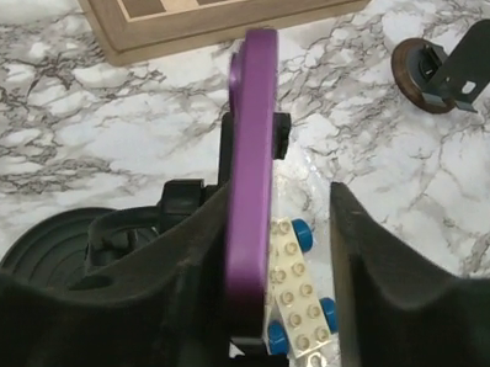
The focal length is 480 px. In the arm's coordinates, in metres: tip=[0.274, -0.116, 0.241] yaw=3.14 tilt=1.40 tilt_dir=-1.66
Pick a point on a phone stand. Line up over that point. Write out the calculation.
Phone stand: at (440, 84)
Where the gripper would land: (160, 306)
Gap right in the picture ~ 0.239 m
Gap up in the picture ~ 0.224 m
Picture right, in the arm's axes = (cos(yaw), sin(yaw)) = (cos(3.14), sin(3.14)) = (-1.000, 0.002)
Picture up, in the arm's axes = (-sin(yaw), cos(yaw)) = (-0.002, -1.000)
Move = gap right * picture right + gap up * picture up = 0.239 * (-1.000, 0.002) + 0.224 * (-0.002, -1.000) = (-0.239, -0.224) m
Target = tip + move = (0.274, -0.116) + (-0.239, -0.224) = (0.035, -0.340) m
Length of the move = sqrt((-0.239)**2 + (-0.224)**2) = 0.328 m
Lined up before the move (within 0.02 m)? 0.328 >= 0.02, so no
